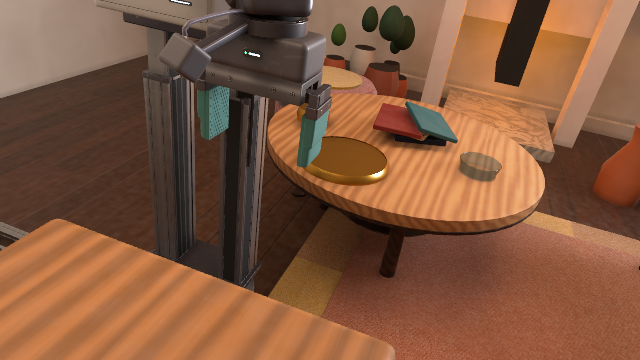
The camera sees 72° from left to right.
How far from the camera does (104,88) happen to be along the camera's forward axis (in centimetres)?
338.0

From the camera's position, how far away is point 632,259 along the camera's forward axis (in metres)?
2.257

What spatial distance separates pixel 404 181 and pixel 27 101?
2.720 m

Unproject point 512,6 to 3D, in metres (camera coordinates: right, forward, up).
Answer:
(1.545, 3.570, 1.393)

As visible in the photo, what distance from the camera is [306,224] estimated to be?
2.206 meters

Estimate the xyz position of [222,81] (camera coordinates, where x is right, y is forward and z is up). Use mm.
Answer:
(-88, 402, 89)

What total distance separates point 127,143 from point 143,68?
1.466 metres

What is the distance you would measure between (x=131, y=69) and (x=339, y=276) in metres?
2.915

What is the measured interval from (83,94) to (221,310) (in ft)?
10.377

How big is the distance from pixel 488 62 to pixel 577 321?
9.341ft

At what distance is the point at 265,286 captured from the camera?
1803 mm

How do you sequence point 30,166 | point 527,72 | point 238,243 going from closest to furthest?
1. point 238,243
2. point 30,166
3. point 527,72

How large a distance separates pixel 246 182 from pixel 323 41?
2.922ft

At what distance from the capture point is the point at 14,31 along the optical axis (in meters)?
2.962

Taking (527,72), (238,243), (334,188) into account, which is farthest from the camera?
(527,72)

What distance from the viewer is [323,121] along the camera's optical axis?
420 mm

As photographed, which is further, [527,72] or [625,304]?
[527,72]

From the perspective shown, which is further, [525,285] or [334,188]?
[525,285]

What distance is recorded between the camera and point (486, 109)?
12.577ft

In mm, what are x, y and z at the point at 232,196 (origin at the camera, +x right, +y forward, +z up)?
(-252, 1280, -47)

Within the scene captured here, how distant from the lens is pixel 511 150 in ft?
6.678

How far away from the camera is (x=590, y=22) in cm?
343.6

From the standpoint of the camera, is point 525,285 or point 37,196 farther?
point 37,196
